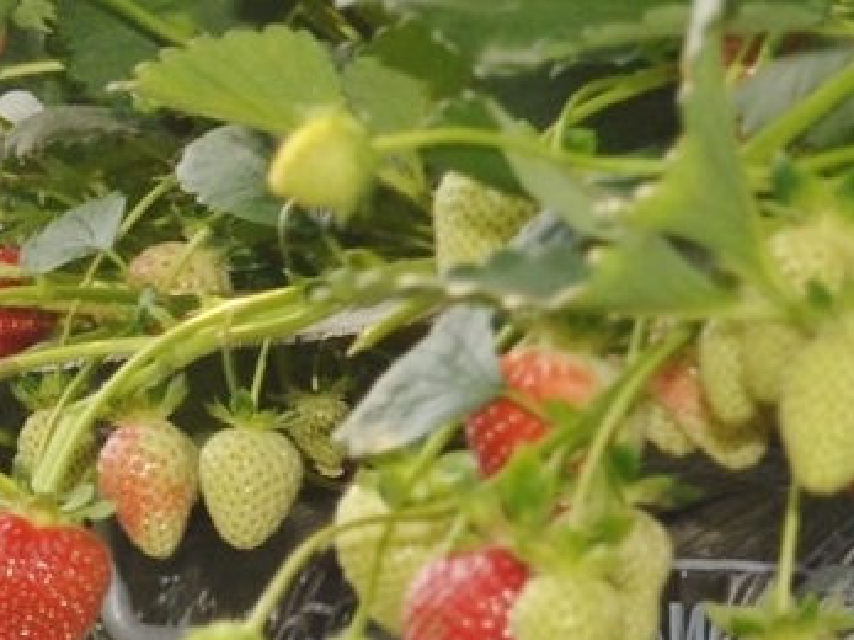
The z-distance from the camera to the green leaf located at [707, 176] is 29.7 in.
